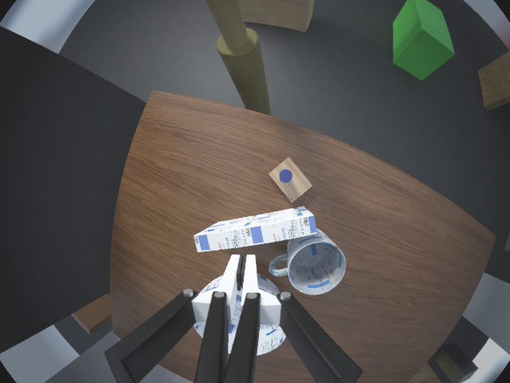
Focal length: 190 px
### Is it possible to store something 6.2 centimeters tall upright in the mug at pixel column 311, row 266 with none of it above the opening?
yes

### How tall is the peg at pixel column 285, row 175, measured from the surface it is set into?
6.3 centimeters

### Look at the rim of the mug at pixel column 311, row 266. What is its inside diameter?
7.4 centimeters

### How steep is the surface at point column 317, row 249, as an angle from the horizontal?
0 degrees

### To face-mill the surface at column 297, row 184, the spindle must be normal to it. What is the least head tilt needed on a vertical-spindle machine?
0 degrees

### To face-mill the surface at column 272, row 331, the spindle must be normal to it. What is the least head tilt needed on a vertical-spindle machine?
80 degrees

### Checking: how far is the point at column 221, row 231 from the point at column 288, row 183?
13.6 centimeters

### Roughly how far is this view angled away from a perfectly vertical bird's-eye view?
8 degrees

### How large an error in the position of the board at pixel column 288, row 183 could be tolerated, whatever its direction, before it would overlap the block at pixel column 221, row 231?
1.0 centimeters

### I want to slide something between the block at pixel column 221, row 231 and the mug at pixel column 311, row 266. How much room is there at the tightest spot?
1.2 centimeters

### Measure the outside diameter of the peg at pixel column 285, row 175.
1.7 centimeters

